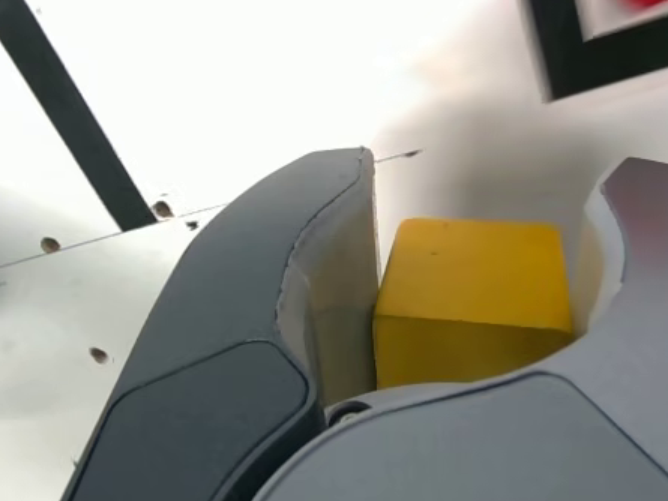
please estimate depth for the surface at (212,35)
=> Somewhere near 209mm.
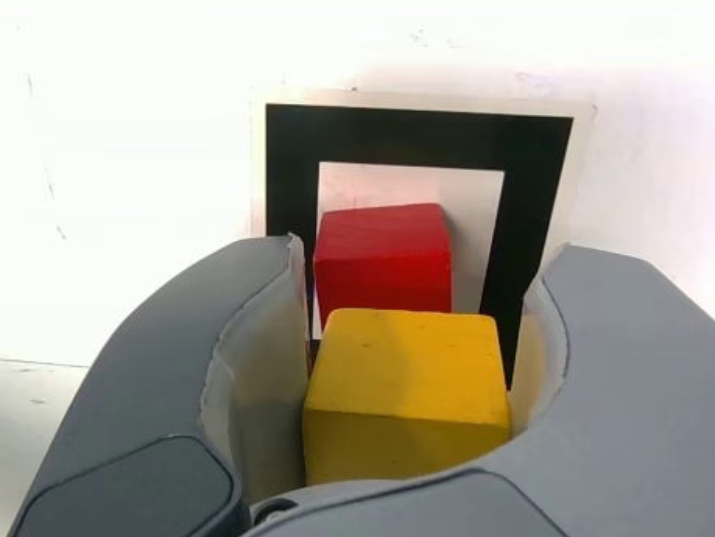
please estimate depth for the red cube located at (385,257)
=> Somewhere near 178mm.
